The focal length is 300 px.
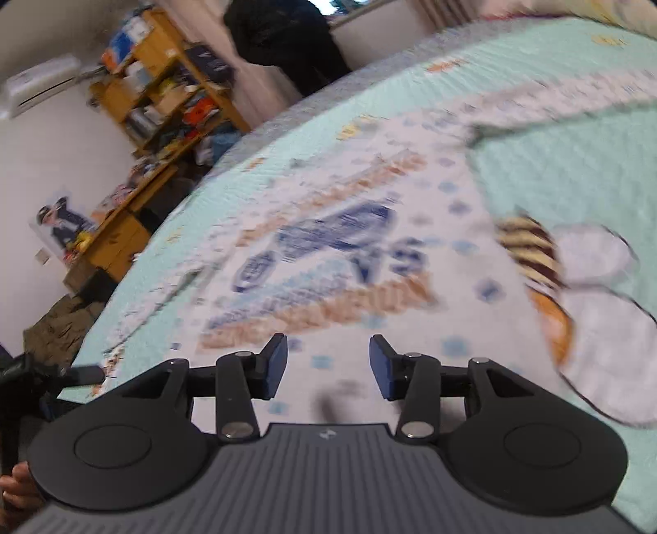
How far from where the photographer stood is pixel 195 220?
766 millimetres

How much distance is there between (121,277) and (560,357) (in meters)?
1.780

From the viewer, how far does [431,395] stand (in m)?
0.068

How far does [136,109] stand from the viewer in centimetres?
199.9

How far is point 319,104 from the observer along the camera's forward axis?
1080 millimetres

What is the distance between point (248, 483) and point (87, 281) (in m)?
1.767

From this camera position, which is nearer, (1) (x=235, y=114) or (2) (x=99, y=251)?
(2) (x=99, y=251)

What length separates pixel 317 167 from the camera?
46.6 cm

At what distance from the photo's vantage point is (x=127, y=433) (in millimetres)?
46

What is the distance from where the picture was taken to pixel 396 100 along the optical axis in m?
0.537

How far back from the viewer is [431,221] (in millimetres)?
222

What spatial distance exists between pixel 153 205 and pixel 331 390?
7.289 feet

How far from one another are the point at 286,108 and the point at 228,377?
2.493 metres

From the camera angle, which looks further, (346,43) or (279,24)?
(346,43)

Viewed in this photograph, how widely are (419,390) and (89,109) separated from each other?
3138 mm

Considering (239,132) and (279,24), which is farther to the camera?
(239,132)

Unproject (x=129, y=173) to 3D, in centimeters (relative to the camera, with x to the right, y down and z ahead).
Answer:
(-167.2, -78.4, 210.1)

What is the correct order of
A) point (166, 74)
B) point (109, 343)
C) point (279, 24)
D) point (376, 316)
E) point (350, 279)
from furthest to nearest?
1. point (166, 74)
2. point (279, 24)
3. point (109, 343)
4. point (350, 279)
5. point (376, 316)

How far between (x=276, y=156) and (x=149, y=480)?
0.771 meters

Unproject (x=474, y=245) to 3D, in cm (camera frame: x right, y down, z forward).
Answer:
(9.3, -1.4, 17.9)

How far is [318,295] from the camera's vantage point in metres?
0.239

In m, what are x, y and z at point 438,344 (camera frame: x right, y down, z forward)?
(0.059, 0.042, 0.152)

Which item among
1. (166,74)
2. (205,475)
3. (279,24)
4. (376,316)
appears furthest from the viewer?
(166,74)
